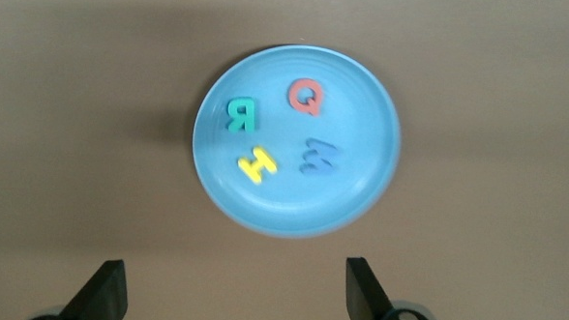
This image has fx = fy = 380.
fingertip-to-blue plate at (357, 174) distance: 0.251 meters
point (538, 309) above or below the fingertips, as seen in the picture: below
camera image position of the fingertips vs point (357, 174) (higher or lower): lower
